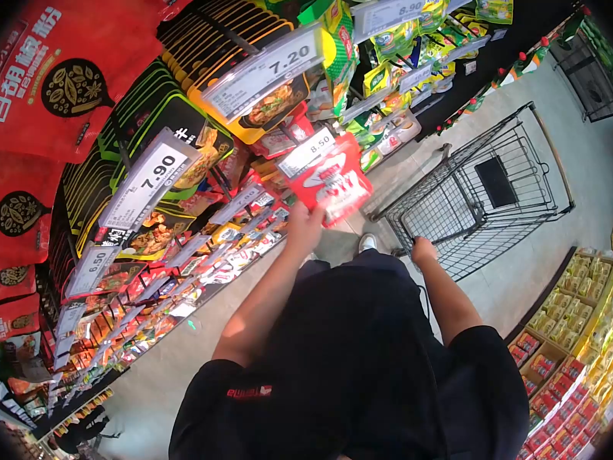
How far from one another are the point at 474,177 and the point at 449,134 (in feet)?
2.020

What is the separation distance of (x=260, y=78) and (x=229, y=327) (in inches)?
15.91

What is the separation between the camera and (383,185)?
139.3 cm

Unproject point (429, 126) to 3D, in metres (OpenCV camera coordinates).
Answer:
(0.710, -0.604, 1.135)

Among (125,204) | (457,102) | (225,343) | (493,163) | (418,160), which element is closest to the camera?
(125,204)

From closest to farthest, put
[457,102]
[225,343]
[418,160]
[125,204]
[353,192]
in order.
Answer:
[125,204] → [225,343] → [353,192] → [457,102] → [418,160]

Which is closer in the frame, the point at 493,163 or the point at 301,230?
the point at 301,230

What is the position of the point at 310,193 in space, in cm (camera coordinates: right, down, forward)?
(0.7, -6.5, 41.9)

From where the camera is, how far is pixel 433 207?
0.966 metres

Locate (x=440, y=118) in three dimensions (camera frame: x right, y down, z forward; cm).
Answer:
(72.3, -60.6, 101.7)

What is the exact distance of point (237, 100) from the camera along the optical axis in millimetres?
153

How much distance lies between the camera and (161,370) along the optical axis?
1784mm

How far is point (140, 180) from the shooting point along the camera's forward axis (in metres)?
0.145

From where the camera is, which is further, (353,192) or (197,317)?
(197,317)

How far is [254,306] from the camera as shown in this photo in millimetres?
409

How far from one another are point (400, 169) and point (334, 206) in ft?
3.638

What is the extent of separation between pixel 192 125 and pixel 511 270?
76.60 inches

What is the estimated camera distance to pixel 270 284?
0.422 meters

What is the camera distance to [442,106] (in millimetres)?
923

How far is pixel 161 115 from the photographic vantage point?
0.576 ft

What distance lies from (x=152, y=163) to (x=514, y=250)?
6.256 ft

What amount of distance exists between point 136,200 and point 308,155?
0.268 metres
